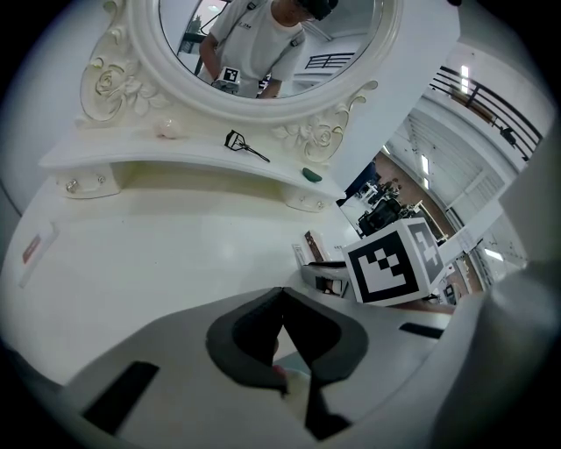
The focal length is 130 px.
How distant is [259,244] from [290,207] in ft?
0.540

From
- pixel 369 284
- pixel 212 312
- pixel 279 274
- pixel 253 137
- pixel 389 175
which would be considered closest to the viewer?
pixel 212 312

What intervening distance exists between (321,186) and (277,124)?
188 mm

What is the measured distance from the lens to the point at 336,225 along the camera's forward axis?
427mm

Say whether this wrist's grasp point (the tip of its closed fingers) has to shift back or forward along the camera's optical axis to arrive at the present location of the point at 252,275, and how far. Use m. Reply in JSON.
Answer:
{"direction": "forward", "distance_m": 0.090}

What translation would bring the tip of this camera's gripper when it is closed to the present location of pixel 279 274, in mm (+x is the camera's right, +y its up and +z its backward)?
(-11, -35, -114)

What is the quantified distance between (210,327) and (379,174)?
19.150 ft

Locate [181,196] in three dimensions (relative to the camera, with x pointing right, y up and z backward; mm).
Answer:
(-196, 54, -223)

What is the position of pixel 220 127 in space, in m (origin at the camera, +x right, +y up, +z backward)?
(-0.128, 0.206, -0.232)

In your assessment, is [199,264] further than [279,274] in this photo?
No

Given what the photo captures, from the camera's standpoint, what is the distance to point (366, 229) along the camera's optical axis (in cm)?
244.7

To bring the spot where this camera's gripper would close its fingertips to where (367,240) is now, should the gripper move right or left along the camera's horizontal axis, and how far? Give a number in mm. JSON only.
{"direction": "right", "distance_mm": 72}

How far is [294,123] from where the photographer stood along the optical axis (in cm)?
28.1

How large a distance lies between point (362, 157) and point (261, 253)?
602mm

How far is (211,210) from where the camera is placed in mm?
240

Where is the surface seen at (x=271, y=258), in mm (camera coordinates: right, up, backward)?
(-17, -63, -237)

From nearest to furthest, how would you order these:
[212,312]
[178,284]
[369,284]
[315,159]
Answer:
[212,312]
[369,284]
[178,284]
[315,159]

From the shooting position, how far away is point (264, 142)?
0.299 meters

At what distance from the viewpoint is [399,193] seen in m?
3.595

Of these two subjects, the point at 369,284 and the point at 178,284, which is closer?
the point at 369,284

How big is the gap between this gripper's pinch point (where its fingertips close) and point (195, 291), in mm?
132

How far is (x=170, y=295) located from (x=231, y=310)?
13.3cm

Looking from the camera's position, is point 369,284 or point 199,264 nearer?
point 369,284

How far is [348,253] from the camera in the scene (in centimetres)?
12.3

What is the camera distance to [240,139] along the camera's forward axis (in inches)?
9.07

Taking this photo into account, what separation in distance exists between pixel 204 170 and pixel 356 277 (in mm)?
374

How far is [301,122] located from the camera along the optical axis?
28.3 centimetres
